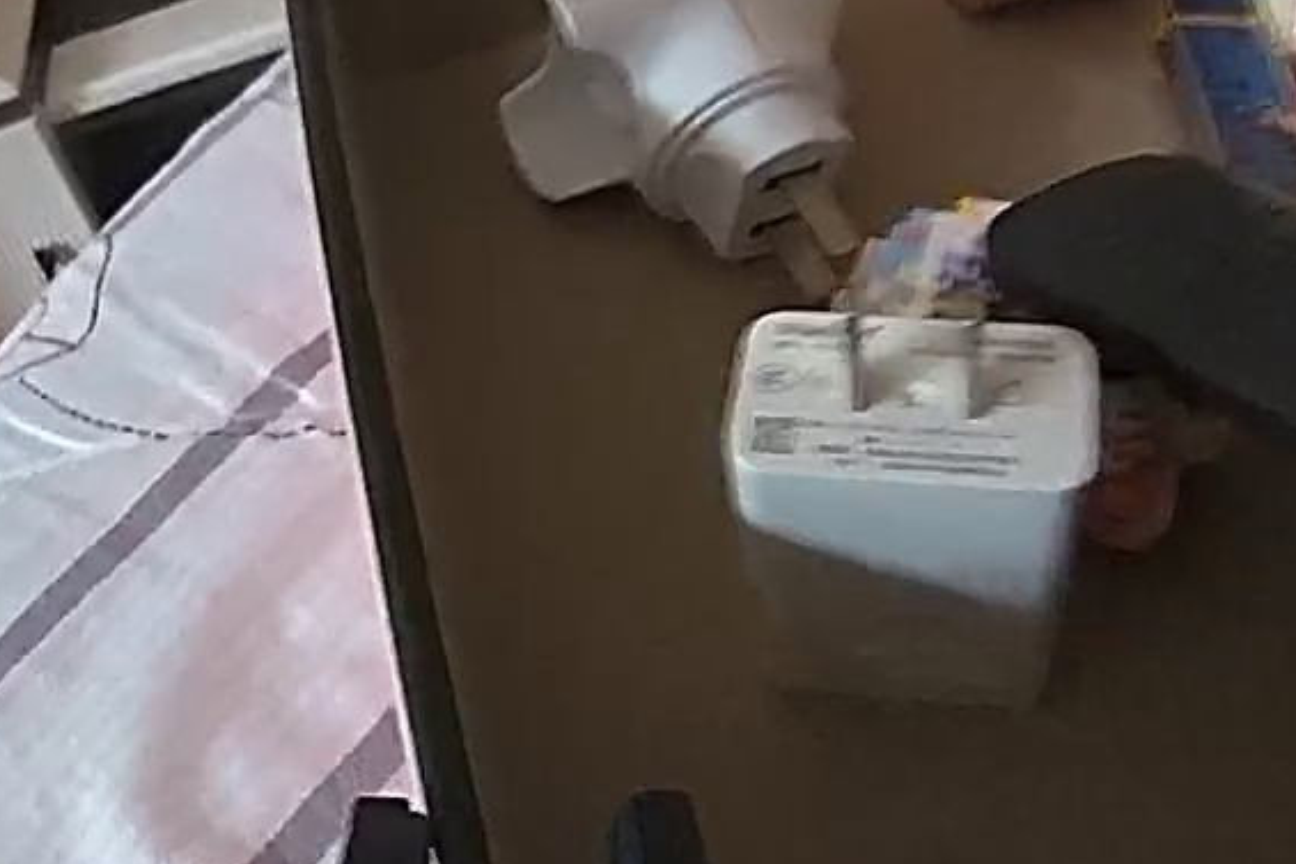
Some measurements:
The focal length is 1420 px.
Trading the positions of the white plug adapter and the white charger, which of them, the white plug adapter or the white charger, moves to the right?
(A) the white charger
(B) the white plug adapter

B

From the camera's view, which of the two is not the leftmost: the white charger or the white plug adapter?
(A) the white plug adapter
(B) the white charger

B

